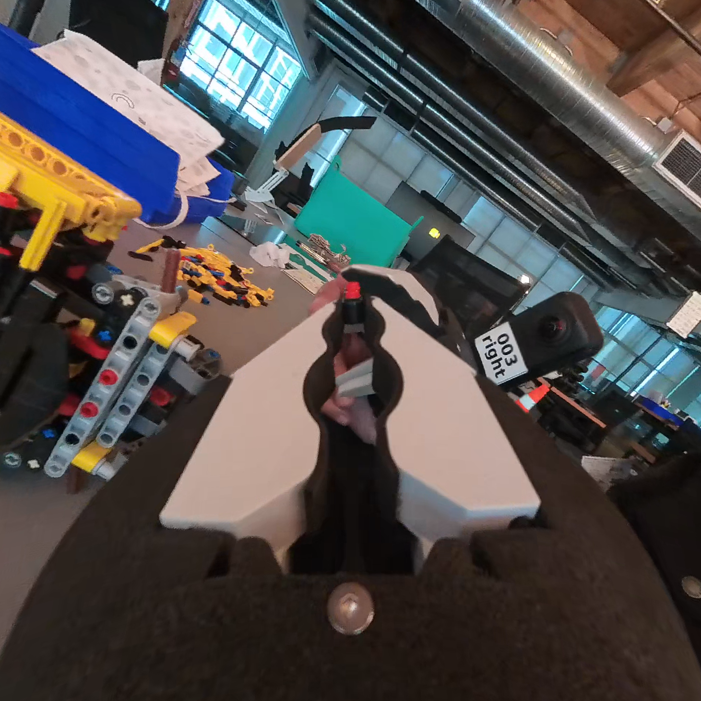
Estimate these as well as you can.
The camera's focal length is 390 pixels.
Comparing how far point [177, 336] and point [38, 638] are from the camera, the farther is point [177, 336].
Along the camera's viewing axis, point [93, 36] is 111.8 cm out.
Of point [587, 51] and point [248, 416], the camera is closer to point [248, 416].
